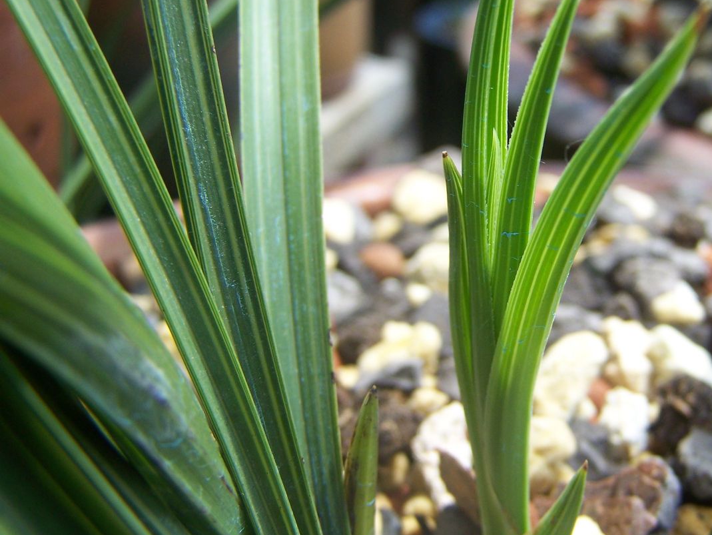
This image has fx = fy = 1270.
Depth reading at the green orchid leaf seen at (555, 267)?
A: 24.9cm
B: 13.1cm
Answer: B: 13.1cm
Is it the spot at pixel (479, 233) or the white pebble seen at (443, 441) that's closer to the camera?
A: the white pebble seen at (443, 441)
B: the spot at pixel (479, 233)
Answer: B: the spot at pixel (479, 233)
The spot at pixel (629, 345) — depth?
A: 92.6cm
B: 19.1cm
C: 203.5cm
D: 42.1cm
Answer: B: 19.1cm
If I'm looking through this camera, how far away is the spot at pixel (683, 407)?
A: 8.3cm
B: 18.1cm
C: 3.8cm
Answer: B: 18.1cm
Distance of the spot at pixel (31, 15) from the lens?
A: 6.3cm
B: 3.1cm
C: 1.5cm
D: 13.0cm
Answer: D: 13.0cm
